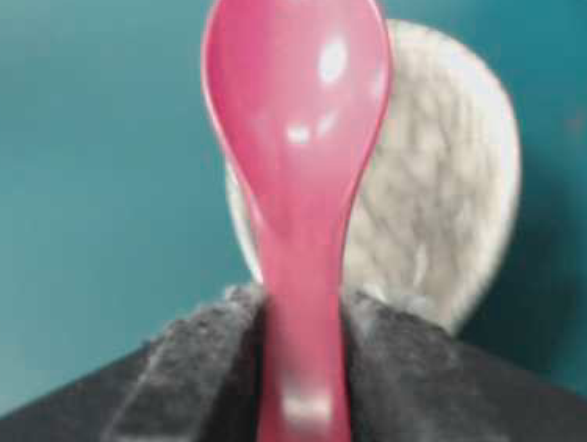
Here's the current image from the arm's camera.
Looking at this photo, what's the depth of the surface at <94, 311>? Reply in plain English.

The surface at <94, 311> lies at roughly 0.236 metres from the camera.

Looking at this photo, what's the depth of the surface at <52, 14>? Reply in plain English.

The surface at <52, 14> lies at roughly 0.303 metres from the camera.

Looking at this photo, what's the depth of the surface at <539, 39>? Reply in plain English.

The surface at <539, 39> lies at roughly 0.277 metres from the camera.

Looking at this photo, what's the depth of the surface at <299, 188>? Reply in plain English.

The surface at <299, 188> lies at roughly 0.169 metres from the camera.

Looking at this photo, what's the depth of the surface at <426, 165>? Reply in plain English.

The surface at <426, 165> lies at roughly 0.231 metres from the camera.

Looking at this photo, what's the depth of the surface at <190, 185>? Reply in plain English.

The surface at <190, 185> lies at roughly 0.257 metres from the camera.

